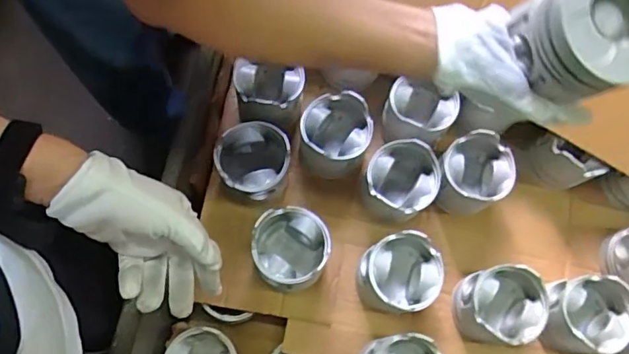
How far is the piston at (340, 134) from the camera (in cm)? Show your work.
Opposite edges: (336, 93), (336, 178)
Actual size ≈ 11.6 cm
Size in pixels = 178 - 93 = 85 px
Focal length ≈ 510 px
Depth = focal length * actual size / size in pixels = 510 * 11.6 / 85 = 69.6 cm
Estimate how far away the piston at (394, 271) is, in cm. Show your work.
Opposite edges: (356, 273), (444, 273)
Actual size ≈ 11.1 cm
Size in pixels = 444 - 356 = 88 px
Depth = focal length * actual size / size in pixels = 510 * 11.1 / 88 = 64.3 cm
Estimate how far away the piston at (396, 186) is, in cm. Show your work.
Opposite edges: (401, 139), (401, 222)
Actual size ≈ 11.0 cm
Size in pixels = 222 - 139 = 83 px
Depth = focal length * actual size / size in pixels = 510 * 11.0 / 83 = 67.6 cm
